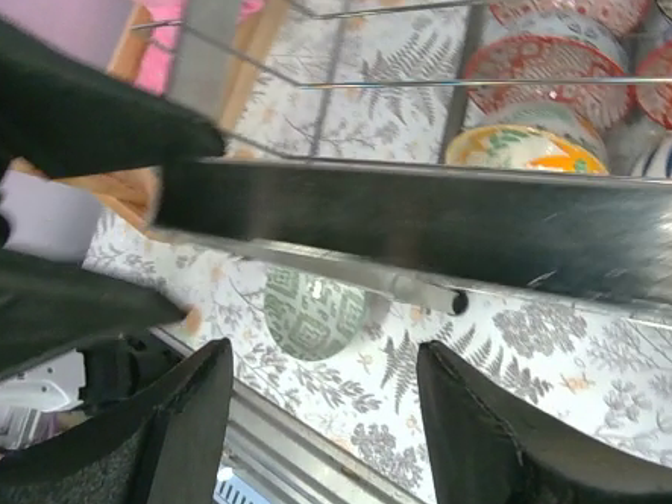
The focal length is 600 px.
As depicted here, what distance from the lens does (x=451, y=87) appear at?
0.586 m

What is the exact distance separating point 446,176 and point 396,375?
46.9cm

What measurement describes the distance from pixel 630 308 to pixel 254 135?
66.0cm

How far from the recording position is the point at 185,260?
2.479ft

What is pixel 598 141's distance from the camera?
1.315 ft

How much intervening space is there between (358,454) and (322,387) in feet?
0.249

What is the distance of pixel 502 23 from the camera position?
1.403 feet

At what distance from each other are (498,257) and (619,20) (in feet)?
1.277

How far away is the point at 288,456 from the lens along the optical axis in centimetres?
62.0

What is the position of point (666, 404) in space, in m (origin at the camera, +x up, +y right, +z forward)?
(-0.114, 0.246, 0.444)

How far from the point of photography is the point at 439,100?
59.2 centimetres

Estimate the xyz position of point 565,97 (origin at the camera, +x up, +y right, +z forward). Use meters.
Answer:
(0.106, 0.158, 0.411)

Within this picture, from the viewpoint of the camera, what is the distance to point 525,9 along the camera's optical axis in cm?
42.0

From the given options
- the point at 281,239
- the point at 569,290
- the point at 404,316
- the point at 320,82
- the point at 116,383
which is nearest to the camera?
the point at 569,290

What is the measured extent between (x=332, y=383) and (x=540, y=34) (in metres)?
0.376

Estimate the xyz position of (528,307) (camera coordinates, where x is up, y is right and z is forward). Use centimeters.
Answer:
(-4.7, 16.5, 51.1)

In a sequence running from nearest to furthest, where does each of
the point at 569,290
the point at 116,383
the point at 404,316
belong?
1. the point at 569,290
2. the point at 404,316
3. the point at 116,383

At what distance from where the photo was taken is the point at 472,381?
0.105 metres

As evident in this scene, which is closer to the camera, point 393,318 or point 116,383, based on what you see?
point 393,318

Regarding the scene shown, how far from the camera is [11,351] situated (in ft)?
0.517

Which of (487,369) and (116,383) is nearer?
(487,369)

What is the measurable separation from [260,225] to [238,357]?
0.039 m
